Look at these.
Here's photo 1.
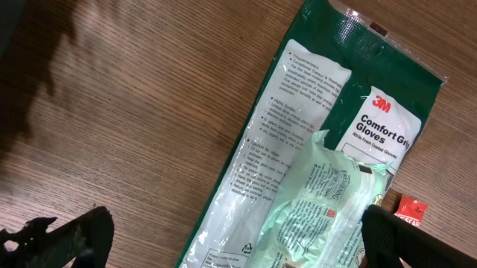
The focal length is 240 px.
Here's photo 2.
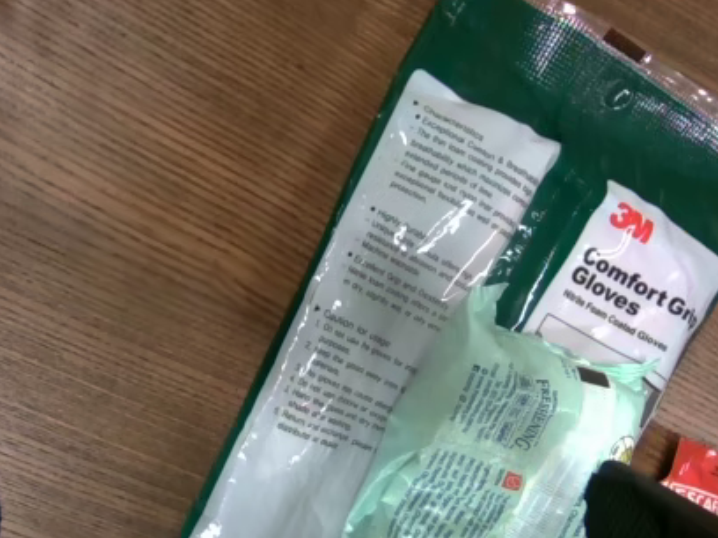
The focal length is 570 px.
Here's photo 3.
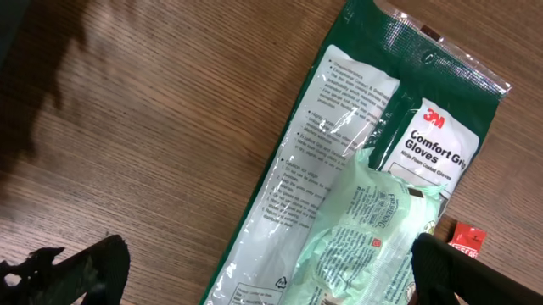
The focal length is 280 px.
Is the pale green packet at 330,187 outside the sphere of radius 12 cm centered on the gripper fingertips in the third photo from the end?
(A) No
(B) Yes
A
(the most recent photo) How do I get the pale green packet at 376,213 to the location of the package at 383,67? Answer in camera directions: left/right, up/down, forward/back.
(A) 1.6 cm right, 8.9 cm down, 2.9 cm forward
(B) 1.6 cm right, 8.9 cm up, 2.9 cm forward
B
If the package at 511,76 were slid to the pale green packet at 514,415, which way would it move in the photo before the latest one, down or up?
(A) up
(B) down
B
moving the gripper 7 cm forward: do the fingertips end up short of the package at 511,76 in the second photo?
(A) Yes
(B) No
A
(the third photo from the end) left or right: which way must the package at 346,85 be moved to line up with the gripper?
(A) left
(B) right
A
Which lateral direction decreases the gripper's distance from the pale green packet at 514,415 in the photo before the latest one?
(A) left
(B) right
B
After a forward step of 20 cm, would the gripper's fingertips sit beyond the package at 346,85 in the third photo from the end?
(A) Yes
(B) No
A
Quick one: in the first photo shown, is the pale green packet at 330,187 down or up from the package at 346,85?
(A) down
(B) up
A
